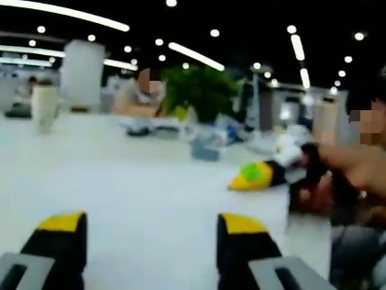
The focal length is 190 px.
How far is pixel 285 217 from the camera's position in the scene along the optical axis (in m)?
0.219

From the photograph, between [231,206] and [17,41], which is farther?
[17,41]

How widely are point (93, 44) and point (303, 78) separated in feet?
21.614

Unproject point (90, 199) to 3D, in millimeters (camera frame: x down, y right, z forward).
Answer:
(65, -113, 195)

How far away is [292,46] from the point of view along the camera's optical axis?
13.313 ft

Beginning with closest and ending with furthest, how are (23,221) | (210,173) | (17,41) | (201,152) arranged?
(23,221), (210,173), (201,152), (17,41)

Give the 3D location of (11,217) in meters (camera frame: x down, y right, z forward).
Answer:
(0.075, -0.160, 0.112)

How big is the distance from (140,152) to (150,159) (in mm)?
55

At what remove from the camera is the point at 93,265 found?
0.351ft

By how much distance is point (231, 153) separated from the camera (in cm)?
54.9

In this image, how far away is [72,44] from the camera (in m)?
4.047

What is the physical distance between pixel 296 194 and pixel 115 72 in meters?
5.578

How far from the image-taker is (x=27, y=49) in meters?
3.544

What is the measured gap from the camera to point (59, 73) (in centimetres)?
425.9

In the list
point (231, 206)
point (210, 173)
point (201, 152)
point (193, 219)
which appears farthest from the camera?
point (201, 152)

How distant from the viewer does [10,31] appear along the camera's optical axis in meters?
2.716

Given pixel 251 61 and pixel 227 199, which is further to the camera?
pixel 251 61

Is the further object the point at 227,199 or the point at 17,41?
the point at 17,41

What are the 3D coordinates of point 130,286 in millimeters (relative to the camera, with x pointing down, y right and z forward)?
(94, -35, 100)

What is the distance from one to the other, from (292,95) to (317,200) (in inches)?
252.54

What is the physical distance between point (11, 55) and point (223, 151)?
626.2 cm

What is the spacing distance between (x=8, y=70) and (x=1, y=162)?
19.382ft

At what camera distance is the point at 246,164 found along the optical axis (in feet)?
1.470
